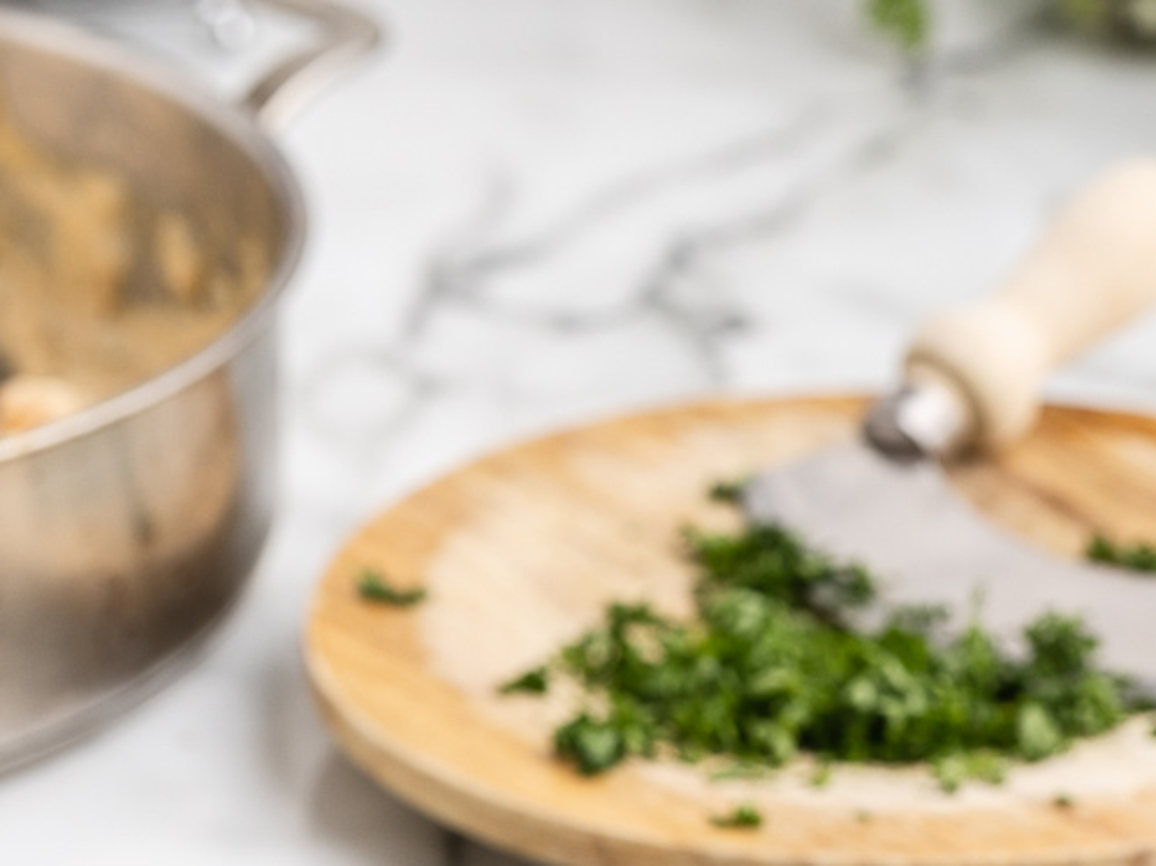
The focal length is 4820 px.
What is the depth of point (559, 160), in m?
1.247
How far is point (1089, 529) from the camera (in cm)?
95.8
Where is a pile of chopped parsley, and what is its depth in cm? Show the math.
Position in the image: (821, 674)
Edges: (503, 686), (1150, 702)
Span in pixels = √((1150 - 503)² + (702 - 686)²) = 647 px
Real span ≈ 11.5 cm
Depth = focal length × real span / span in pixels = 4820 × 11.5 / 647 = 85.7 cm
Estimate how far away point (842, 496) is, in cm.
93.3
